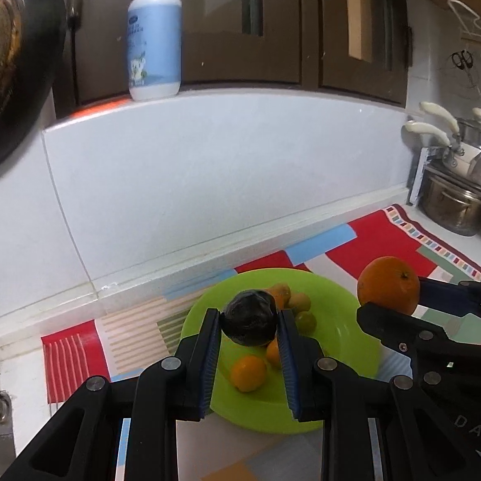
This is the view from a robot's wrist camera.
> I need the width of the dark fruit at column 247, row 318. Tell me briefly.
Something like 2.5 centimeters.
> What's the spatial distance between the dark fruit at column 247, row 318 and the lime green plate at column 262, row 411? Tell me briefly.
Roughly 15.1 centimeters.
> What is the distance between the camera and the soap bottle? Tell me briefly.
20.6 centimeters.
